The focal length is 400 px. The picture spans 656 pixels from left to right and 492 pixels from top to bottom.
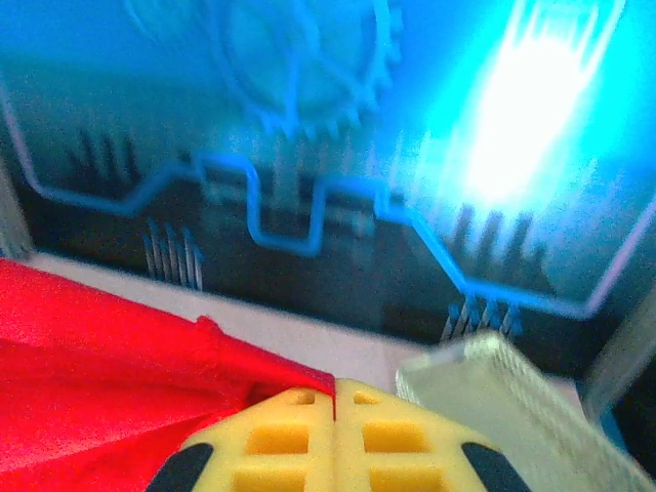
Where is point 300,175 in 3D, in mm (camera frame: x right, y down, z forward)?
(-47, -121, 653)

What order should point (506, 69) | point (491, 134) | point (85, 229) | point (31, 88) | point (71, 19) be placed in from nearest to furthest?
1. point (506, 69)
2. point (491, 134)
3. point (71, 19)
4. point (31, 88)
5. point (85, 229)

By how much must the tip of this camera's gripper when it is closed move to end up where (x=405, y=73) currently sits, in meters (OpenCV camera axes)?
(0.101, -0.273, 0.446)

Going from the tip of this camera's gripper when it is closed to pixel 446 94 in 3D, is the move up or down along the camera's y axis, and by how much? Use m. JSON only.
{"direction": "up", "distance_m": 0.245}

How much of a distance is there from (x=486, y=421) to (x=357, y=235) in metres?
0.36

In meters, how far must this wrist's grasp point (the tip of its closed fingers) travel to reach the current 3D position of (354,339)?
0.68

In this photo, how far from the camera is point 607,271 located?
61.1cm

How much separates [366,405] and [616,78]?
583 mm

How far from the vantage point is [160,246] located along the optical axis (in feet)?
2.63

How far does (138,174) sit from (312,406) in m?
0.75

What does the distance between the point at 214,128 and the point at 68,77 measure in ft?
0.86

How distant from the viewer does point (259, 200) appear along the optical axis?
695 mm

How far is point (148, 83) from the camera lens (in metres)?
0.63

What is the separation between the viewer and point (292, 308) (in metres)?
0.80

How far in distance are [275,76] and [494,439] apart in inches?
25.06

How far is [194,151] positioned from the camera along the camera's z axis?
675 mm

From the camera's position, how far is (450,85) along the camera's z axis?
0.53 meters

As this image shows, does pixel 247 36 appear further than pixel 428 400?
No

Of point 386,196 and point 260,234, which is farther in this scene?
point 260,234

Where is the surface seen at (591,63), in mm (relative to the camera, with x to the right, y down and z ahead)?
(319, -227, 482)

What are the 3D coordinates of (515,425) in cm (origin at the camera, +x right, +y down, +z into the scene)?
(29.4, 27.9, 63.1)

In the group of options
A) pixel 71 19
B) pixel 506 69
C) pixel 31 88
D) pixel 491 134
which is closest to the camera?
pixel 506 69

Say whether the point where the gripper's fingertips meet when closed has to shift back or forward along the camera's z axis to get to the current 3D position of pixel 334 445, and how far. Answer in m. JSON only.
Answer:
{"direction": "back", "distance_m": 0.030}

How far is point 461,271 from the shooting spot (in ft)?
2.21

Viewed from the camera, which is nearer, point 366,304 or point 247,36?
point 247,36

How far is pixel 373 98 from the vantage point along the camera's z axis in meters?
0.57

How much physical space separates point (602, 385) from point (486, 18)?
2.044ft
